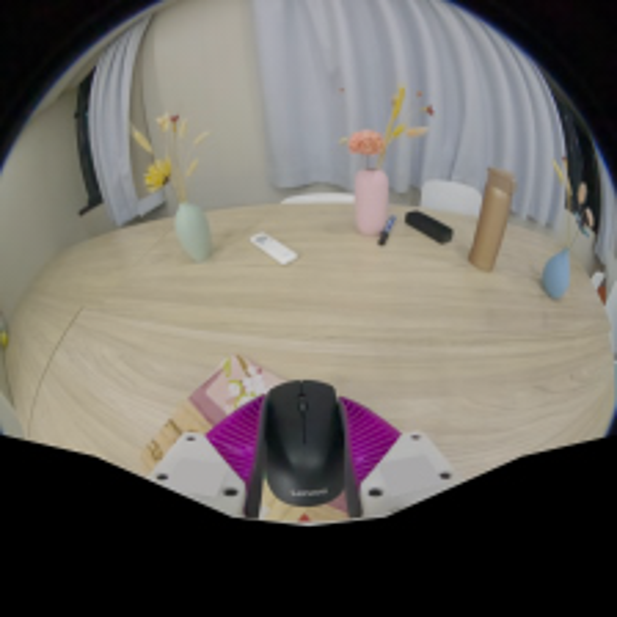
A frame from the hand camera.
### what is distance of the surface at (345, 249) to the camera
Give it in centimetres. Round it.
48 cm

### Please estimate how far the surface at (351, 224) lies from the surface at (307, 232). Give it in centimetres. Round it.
11 cm

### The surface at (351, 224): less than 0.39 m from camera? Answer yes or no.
no

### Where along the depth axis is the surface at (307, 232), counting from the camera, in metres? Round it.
0.54 m

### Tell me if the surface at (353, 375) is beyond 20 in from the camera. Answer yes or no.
no

